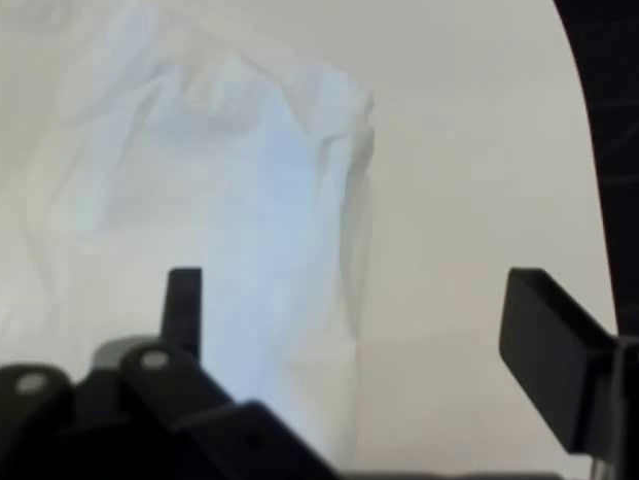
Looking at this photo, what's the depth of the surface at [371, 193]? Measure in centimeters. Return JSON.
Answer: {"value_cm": 22.3}
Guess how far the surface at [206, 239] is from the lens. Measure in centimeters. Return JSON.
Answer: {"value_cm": 20.8}
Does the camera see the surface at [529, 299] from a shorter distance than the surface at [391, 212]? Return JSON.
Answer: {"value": true}
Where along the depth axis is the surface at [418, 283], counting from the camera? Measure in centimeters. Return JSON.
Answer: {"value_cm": 23.0}
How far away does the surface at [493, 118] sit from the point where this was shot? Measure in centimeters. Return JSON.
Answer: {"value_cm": 23.5}
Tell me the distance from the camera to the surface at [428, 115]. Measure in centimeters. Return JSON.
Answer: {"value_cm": 22.8}
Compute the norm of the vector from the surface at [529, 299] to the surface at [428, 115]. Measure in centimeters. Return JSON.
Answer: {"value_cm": 8.4}
